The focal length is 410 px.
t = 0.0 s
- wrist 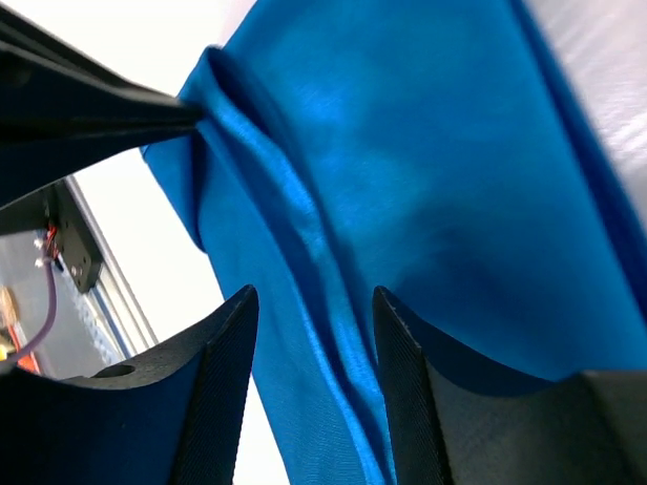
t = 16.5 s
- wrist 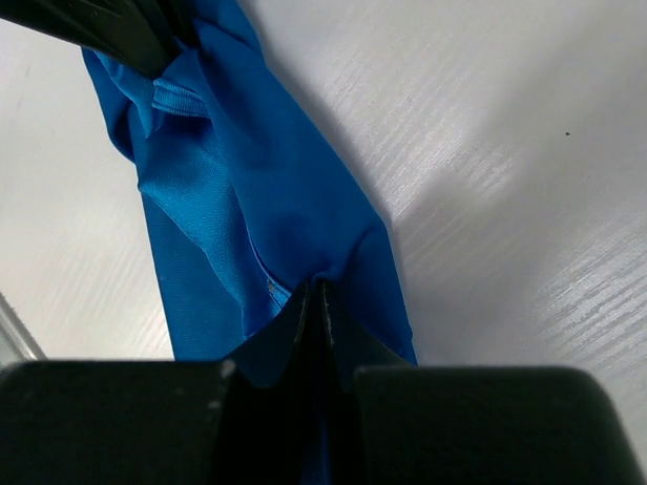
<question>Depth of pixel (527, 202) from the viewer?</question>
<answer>Around 12.2 cm.</answer>
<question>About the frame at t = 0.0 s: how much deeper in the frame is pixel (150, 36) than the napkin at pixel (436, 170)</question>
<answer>Pixel (150, 36) is 9.4 cm farther back.</answer>
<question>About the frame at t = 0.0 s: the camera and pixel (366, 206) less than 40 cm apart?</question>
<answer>Yes</answer>
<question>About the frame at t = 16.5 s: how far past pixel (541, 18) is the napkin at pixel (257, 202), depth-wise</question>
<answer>Depth difference is 2.7 cm.</answer>
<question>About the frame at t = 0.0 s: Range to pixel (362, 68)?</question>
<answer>Roughly 13.8 cm.</answer>
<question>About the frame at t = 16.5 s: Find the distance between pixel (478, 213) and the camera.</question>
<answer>12.9 cm, roughly.</answer>
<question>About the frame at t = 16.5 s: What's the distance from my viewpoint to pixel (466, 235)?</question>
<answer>Close to 13.1 cm.</answer>
